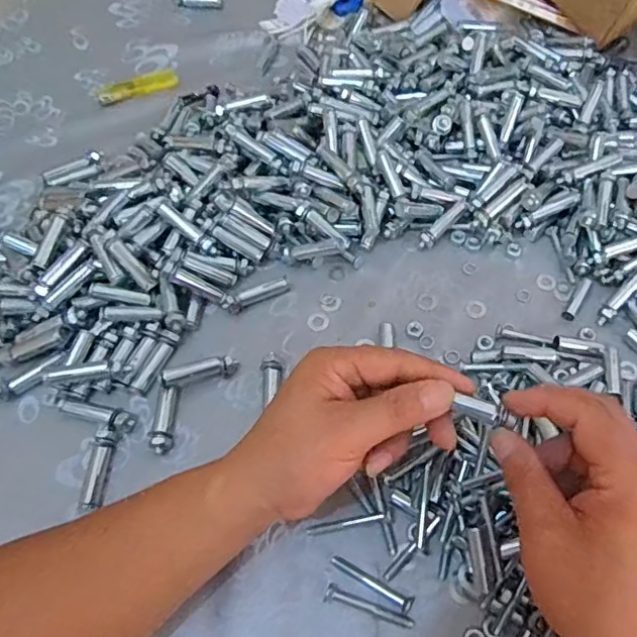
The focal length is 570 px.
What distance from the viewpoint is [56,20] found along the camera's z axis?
25.98 inches

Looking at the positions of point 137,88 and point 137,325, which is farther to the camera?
point 137,88

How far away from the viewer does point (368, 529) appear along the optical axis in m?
0.364

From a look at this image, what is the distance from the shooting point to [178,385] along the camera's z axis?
0.420m

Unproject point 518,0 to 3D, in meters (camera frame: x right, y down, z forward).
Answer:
(0.206, -0.324, 0.569)

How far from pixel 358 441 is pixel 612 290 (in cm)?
26.9

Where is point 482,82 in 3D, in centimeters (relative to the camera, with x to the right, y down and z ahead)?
(15.2, -21.7, 51.5)

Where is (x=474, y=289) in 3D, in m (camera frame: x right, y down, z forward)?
(0.130, -0.024, 0.455)

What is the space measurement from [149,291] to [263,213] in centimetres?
11.4

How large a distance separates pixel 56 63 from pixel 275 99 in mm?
247

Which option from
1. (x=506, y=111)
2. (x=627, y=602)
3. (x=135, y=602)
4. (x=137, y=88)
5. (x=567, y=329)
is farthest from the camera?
(x=137, y=88)

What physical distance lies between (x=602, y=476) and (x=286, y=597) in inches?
8.01

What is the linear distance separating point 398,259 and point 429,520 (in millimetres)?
216

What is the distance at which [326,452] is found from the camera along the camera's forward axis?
29.4 cm

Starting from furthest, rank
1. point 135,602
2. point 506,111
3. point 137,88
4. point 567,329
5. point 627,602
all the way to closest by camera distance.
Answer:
point 137,88 > point 506,111 > point 567,329 > point 135,602 > point 627,602

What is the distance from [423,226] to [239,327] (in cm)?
17.5

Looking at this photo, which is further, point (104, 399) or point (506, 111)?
point (506, 111)

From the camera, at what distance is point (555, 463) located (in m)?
0.305

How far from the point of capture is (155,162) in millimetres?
509

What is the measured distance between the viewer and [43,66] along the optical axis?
0.624 metres

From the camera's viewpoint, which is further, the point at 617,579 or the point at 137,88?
the point at 137,88

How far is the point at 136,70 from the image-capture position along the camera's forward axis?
2.003 ft

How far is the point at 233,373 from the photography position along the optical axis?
432 millimetres
